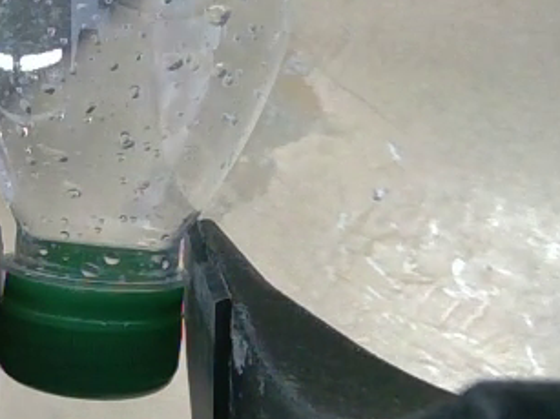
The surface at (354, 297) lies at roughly 23 centimetres from the camera.
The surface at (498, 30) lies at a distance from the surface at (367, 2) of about 5 centimetres.
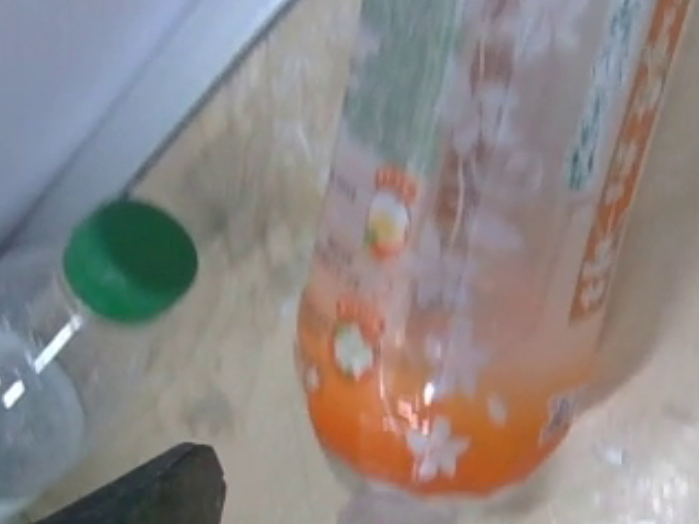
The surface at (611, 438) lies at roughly 22 centimetres from the camera.
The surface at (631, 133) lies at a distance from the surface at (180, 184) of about 16 centimetres.
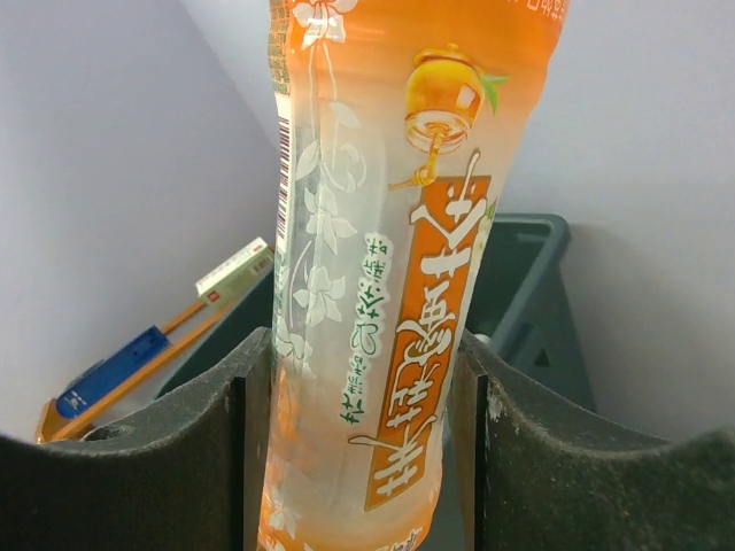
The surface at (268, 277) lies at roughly 53 centimetres from the camera.
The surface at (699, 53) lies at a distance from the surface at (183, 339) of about 59 centimetres.
